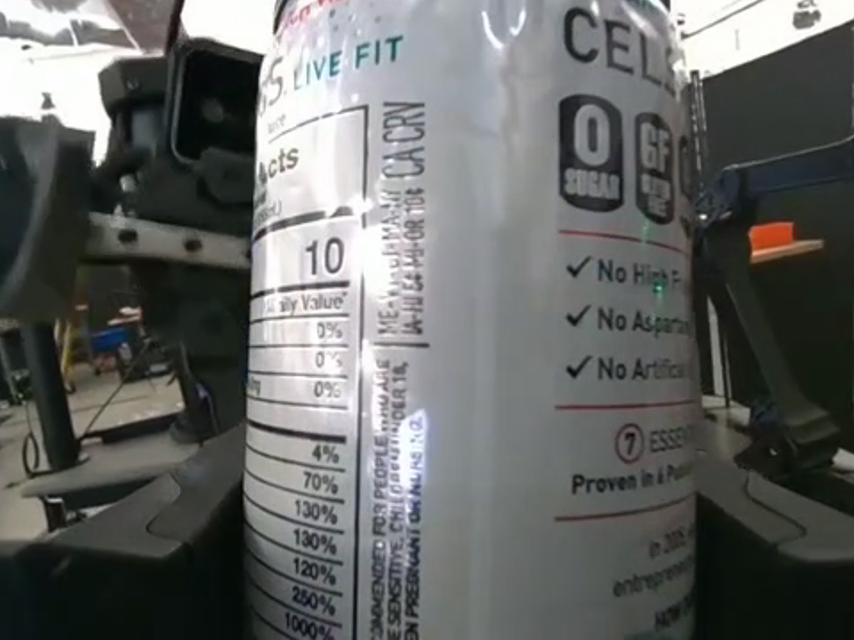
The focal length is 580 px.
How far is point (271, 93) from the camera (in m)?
0.070
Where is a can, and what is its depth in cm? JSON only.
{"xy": [471, 320], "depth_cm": 5.6}
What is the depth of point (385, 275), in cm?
5.7
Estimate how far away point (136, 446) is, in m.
1.029
